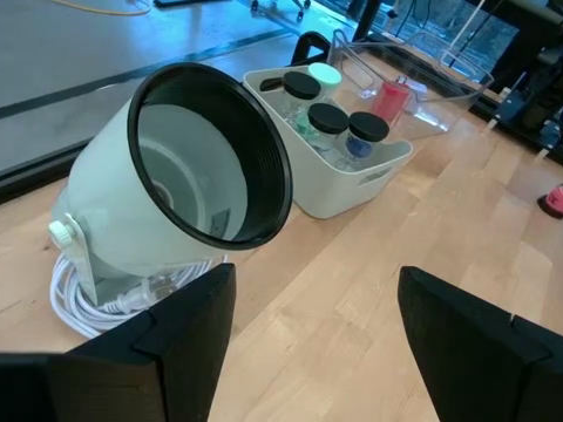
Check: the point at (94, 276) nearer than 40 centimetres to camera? yes
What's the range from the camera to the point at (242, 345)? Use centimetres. About 31.7 centimetres from the camera.
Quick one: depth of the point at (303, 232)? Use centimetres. Approximately 42.2 centimetres.
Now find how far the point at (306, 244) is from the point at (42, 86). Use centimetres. 184.4 centimetres
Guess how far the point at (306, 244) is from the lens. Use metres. 0.413 metres from the camera.
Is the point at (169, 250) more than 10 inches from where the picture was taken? no
